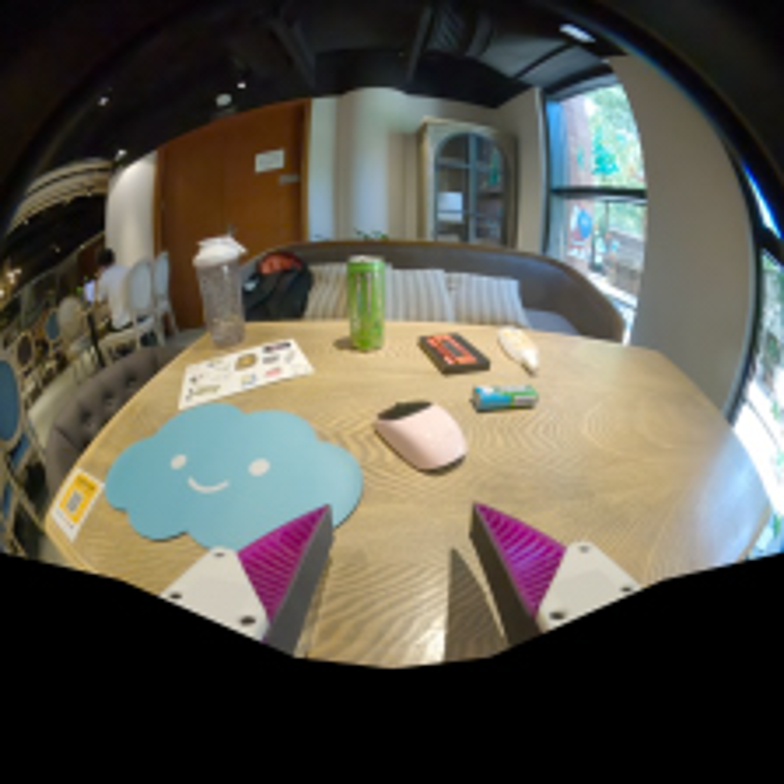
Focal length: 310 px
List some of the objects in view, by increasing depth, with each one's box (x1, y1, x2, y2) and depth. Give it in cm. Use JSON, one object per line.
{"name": "blue cloud-shaped mat", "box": [105, 402, 364, 550], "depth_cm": 26.1}
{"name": "pink computer mouse", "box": [374, 402, 466, 469], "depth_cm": 28.5}
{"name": "green battery", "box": [472, 385, 539, 410], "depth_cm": 35.6}
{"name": "green can", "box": [346, 256, 385, 350], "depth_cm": 44.5}
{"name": "white sticker sheet", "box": [178, 340, 315, 410], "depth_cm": 45.4}
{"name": "clear plastic bottle", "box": [192, 238, 245, 350], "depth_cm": 45.6}
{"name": "striped pillow", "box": [448, 273, 528, 326], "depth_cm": 122.7}
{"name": "striped pillow", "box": [385, 270, 455, 322], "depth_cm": 122.7}
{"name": "black backpack", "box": [242, 252, 312, 322], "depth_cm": 130.0}
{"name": "striped pillow", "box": [304, 262, 346, 318], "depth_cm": 131.3}
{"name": "white chair", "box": [154, 252, 178, 336], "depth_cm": 234.5}

